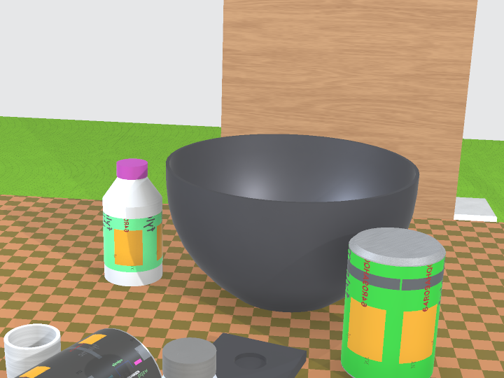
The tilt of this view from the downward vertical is 73 degrees.
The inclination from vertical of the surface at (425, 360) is 0 degrees.
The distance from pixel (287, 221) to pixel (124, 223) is 193 millimeters.
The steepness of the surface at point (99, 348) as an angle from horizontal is 8 degrees.
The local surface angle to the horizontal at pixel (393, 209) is 89 degrees.
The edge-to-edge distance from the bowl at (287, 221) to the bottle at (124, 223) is 13 millimeters.
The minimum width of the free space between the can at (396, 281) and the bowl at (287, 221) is 15 millimeters.
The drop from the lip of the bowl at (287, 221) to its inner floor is 126 millimeters.
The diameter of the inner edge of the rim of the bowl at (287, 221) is 230 millimeters.
